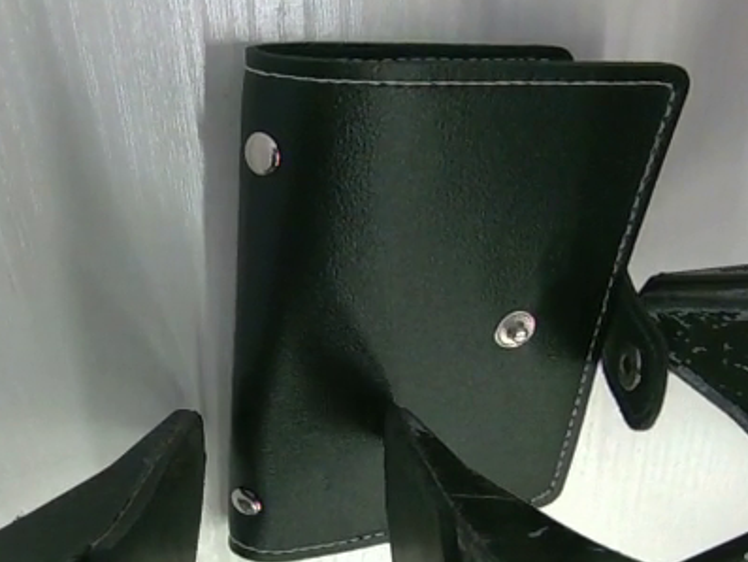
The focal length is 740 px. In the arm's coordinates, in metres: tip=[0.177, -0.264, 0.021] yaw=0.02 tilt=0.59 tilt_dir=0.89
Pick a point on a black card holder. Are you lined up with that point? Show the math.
Black card holder: pixel (441, 198)
Going straight down, the gripper lands at: (291, 427)
Error right in the picture ≈ 0.027 m
Error up in the picture ≈ 0.045 m
Picture right, in the arm's axes = (cos(yaw), sin(yaw)) = (cos(0.02), sin(0.02)) = (1.000, 0.020)
Picture up, in the arm's axes = (-sin(yaw), cos(yaw)) = (-0.020, 1.000)
Move = error right · picture right + error up · picture up = 0.027 · (1.000, 0.020) + 0.045 · (-0.020, 1.000) = (0.026, 0.046) m
Target = tip + move = (0.177, -0.264) + (0.026, 0.046) = (0.203, -0.218) m
Length of the move = √(0.026² + 0.046²) = 0.053 m
Lined up (within 0.02 m)? 0.053 ≥ 0.02, so no
